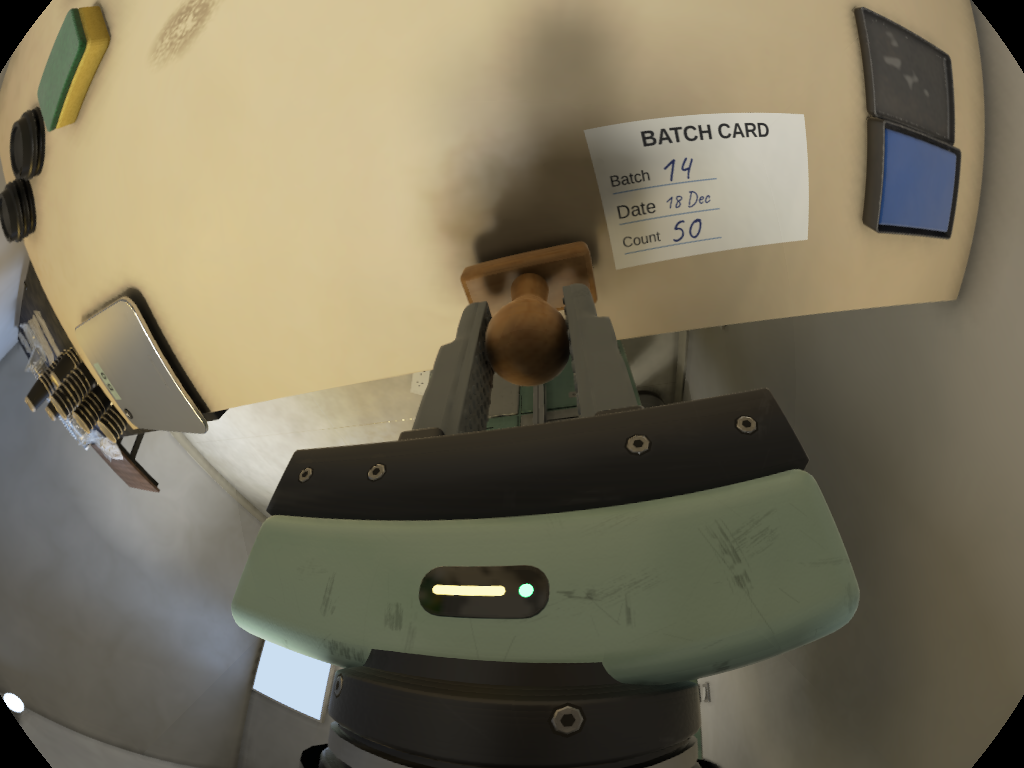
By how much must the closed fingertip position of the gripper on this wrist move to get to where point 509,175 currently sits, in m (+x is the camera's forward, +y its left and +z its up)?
(0.004, 0.008, 0.071)

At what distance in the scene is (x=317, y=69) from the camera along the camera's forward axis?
0.368ft

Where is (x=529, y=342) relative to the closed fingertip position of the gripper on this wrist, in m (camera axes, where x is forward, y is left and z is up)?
(-0.033, 0.002, -0.016)

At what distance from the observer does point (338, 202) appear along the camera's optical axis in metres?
0.162

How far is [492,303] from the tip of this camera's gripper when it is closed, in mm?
28

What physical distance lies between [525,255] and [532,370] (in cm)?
6.9

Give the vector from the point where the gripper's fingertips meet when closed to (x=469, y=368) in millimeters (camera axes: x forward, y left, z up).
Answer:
(-38, 20, -25)

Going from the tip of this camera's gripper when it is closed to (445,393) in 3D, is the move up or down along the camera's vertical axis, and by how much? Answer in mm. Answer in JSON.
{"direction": "down", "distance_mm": 32}

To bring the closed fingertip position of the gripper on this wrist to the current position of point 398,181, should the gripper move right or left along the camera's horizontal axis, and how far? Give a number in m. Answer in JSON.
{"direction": "left", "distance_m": 0.064}

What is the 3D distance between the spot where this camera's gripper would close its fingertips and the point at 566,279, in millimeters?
28

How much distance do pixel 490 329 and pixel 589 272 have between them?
6.3 cm

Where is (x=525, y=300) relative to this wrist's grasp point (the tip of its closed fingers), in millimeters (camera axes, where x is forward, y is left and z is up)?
(-25, 2, 0)

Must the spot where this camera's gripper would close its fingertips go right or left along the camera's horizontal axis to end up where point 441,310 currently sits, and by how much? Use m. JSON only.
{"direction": "left", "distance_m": 0.048}

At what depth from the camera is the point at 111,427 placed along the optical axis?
1.639 feet

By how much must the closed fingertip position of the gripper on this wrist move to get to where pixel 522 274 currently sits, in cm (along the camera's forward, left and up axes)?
(1.0, 0.2, 2.0)

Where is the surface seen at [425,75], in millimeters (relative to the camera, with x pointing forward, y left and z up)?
(121, 40, 142)

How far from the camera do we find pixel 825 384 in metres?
0.418

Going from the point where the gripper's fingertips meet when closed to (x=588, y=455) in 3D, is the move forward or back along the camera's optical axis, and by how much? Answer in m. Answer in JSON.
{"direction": "back", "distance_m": 0.090}

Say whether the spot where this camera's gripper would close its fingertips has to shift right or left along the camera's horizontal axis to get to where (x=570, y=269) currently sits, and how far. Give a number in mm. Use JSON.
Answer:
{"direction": "right", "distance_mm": 19}
